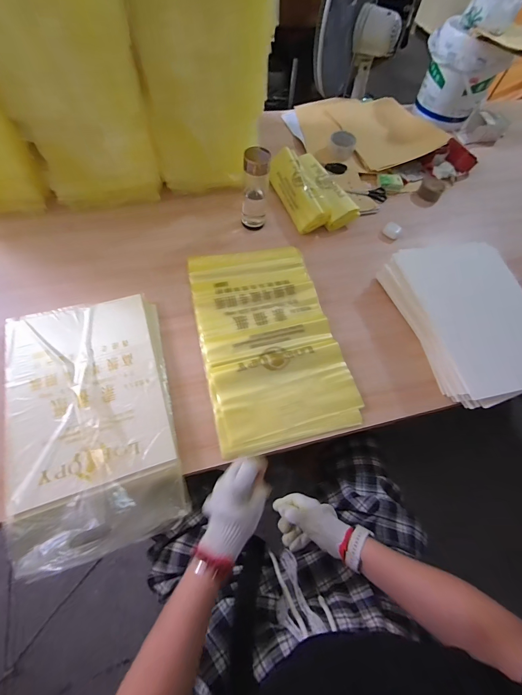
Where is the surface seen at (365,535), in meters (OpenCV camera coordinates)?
(0.164, 0.297, 0.462)

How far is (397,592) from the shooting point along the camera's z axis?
40.3cm

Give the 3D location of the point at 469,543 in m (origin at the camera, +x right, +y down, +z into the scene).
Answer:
(0.934, 0.882, 1.316)

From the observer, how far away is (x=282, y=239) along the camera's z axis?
0.825 meters

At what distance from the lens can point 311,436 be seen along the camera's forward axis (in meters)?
0.570

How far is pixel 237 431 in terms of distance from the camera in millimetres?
557

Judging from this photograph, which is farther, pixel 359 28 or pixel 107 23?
pixel 359 28

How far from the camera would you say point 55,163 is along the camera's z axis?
71.1 cm

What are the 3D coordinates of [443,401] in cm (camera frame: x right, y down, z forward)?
(38.3, 11.4, 61.7)

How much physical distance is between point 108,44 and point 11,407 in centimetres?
70.5

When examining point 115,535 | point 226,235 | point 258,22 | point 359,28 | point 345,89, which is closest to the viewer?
point 115,535

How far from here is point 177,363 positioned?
24.44 inches

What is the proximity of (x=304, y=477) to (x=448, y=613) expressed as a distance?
65.2 cm

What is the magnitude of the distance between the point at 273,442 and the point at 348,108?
3.995 ft

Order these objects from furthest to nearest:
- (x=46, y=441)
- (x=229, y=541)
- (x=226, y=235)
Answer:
(x=226, y=235) → (x=46, y=441) → (x=229, y=541)

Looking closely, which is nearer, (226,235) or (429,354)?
(429,354)

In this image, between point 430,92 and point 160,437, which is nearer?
point 160,437

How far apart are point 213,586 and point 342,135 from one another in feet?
4.004

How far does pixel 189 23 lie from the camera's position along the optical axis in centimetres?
59.4

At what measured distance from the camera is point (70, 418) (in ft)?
1.739

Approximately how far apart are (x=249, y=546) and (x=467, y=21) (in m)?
1.595

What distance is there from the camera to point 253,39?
0.616 m

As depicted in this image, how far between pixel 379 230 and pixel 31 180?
92.2cm
